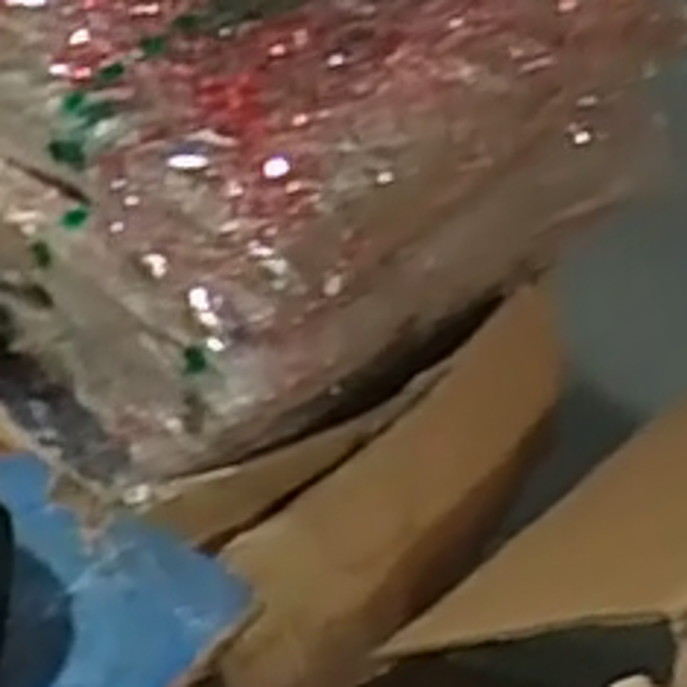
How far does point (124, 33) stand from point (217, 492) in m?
0.264

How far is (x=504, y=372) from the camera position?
43.98 inches

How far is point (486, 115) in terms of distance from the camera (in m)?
0.969

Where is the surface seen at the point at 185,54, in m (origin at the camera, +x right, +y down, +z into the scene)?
(-0.088, -0.161, 0.966)

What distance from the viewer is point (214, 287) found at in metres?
0.862

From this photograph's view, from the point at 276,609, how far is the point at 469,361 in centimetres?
20.4

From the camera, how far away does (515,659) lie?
1367mm

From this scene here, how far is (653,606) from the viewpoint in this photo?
0.873 meters

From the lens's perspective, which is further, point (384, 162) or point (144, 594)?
point (384, 162)

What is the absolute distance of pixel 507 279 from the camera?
1.106m

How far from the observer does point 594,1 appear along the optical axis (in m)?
1.057

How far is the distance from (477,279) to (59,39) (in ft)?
0.952

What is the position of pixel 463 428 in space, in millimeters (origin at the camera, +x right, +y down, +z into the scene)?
(76, 54, 1097)

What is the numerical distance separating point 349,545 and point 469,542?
12.2 centimetres

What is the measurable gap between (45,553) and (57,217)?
0.720 ft

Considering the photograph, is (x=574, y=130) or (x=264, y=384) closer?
(x=264, y=384)

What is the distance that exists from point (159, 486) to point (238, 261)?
151 millimetres

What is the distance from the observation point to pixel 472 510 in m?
1.124

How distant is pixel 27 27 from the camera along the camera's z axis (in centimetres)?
97.7

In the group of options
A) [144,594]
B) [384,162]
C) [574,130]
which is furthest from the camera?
[574,130]

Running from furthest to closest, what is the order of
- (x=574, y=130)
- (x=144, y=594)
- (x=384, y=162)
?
(x=574, y=130) > (x=384, y=162) > (x=144, y=594)

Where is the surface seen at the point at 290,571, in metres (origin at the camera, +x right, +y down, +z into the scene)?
(-0.031, 0.134, 1.004)
